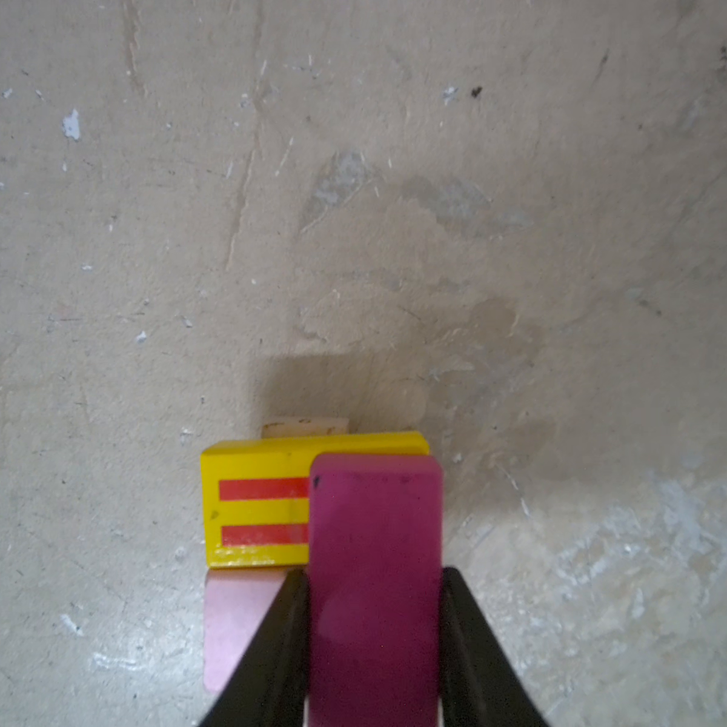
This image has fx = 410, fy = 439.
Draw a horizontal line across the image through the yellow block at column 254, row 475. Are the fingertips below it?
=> yes
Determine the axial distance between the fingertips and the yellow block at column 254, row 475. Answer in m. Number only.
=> 0.018
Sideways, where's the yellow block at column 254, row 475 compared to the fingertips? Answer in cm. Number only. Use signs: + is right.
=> -2.7
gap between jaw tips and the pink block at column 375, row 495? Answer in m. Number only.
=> 0.025
